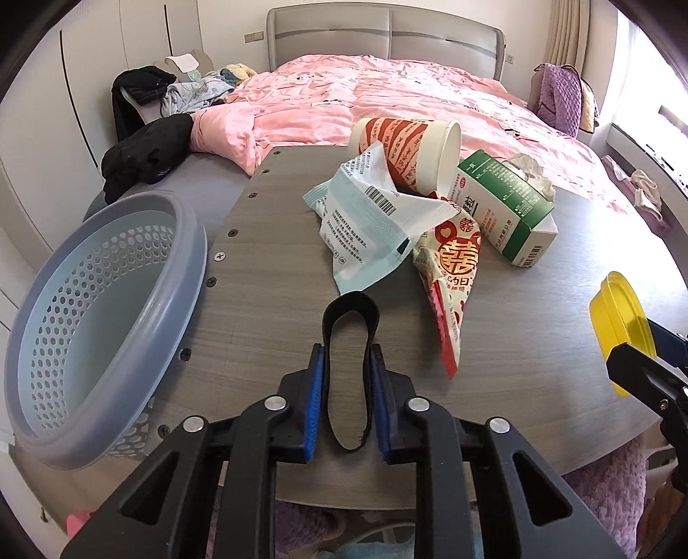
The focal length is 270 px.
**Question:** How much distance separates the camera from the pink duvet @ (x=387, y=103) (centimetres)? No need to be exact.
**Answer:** 61

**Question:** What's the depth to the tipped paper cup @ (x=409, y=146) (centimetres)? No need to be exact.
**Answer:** 16

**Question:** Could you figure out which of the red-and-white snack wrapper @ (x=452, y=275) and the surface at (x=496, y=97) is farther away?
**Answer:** surface at (x=496, y=97)

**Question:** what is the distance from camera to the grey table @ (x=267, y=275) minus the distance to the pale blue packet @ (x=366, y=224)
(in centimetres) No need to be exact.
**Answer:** 2

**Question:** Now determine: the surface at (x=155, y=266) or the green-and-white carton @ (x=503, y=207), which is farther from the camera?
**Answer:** surface at (x=155, y=266)

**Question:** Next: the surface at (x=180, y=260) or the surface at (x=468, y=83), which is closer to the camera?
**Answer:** surface at (x=180, y=260)

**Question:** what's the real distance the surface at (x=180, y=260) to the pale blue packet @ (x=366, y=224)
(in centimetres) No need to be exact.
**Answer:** 11

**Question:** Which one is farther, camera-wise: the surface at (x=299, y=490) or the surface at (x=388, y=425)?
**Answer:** surface at (x=299, y=490)

